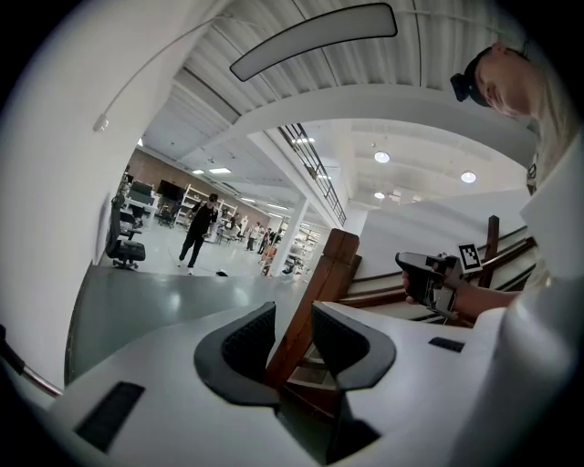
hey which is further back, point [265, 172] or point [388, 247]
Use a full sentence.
From the camera's viewpoint, the farther of point [265, 172] and point [388, 247] is point [265, 172].
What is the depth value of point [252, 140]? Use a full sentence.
Point [252, 140] has a depth from the camera of 1.89 metres.
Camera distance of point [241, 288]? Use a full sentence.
Point [241, 288] lies at roughly 2.25 metres from the camera.
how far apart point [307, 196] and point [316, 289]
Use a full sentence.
The distance from point [307, 196] to point [316, 289] is 3.32 metres.
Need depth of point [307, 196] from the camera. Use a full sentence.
The depth of point [307, 196] is 3.70 metres.
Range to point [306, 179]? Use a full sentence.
Point [306, 179] appears at a camera distance of 3.27 metres.
